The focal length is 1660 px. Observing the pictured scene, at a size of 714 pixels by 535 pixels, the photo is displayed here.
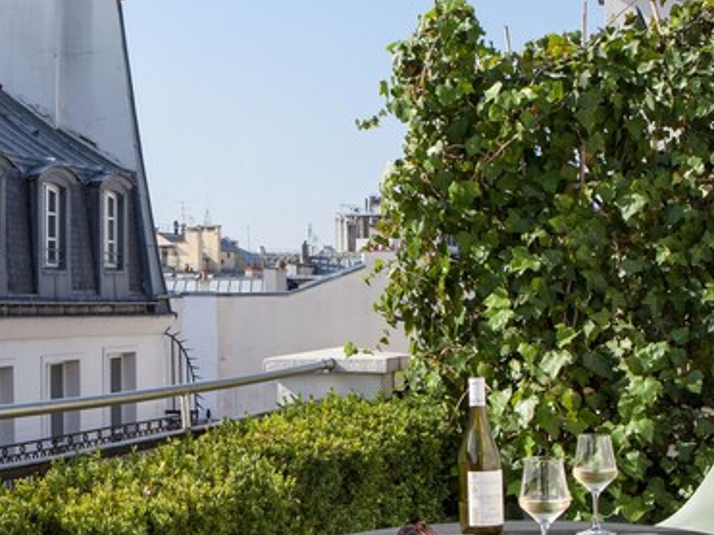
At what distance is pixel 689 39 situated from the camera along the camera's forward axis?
6015mm

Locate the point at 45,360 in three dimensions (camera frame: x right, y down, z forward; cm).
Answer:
(-388, 116, 2053)

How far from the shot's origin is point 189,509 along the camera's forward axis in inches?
148

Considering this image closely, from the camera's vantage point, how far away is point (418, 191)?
6277 mm

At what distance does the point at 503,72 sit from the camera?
6.14 m

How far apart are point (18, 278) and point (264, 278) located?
1359 cm

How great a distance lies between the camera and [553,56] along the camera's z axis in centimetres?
612

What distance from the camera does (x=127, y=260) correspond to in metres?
23.1

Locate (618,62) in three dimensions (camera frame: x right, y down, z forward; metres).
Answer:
(0.94, -0.74, 6.05)

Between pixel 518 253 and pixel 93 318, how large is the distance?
1631cm

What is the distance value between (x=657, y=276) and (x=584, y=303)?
274 millimetres

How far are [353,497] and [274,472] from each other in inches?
30.9

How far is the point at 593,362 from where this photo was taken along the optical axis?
6042mm

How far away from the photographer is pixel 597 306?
20.0 ft

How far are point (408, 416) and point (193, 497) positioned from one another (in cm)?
219

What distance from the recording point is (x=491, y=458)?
394 cm

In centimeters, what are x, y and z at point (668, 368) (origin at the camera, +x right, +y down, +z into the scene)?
(110, 36, 598)

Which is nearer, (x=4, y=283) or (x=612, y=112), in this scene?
(x=612, y=112)

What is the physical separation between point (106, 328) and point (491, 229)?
16.5 m

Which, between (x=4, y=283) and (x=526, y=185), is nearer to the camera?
(x=526, y=185)
